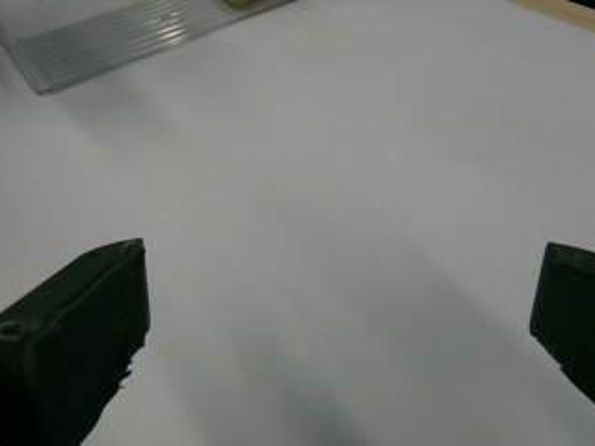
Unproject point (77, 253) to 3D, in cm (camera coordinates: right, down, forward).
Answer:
(-11.2, 1.6, 20.5)

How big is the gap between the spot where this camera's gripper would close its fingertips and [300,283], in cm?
8.3

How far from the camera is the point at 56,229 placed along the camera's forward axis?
216mm

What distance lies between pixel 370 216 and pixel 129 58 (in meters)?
0.240

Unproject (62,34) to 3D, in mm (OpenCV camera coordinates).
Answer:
(-205, -165, 351)

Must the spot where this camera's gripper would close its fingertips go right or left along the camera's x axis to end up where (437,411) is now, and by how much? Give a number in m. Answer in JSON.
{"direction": "right", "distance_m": 0.045}

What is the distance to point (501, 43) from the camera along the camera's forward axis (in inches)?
12.81

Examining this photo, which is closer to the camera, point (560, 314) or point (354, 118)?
point (560, 314)

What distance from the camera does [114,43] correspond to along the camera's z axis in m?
0.337

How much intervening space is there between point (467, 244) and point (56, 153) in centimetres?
24.9

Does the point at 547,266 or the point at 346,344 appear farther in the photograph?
the point at 346,344

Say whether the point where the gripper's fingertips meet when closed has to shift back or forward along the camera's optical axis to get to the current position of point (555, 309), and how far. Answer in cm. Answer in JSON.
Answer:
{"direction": "back", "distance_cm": 3.1}

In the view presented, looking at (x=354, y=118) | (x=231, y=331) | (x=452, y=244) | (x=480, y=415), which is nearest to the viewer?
(x=480, y=415)

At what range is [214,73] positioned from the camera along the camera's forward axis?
0.305 metres

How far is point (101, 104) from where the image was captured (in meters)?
0.284

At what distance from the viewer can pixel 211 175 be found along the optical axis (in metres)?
0.237

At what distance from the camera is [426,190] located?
0.743ft

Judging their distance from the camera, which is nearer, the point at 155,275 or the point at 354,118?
the point at 155,275

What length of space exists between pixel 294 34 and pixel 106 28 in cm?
16.7

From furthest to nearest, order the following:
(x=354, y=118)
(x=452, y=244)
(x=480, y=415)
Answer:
1. (x=354, y=118)
2. (x=452, y=244)
3. (x=480, y=415)

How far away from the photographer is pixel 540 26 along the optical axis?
0.342 meters

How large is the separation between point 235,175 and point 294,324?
0.099 meters

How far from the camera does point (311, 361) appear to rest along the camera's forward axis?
0.168m

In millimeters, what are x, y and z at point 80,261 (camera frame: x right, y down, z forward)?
(-41, 7, 77)

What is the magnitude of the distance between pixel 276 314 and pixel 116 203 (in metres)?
0.114

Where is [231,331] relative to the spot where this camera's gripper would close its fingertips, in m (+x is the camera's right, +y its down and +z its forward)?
(-0.038, 0.041, 0.065)

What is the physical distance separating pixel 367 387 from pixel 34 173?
0.736ft
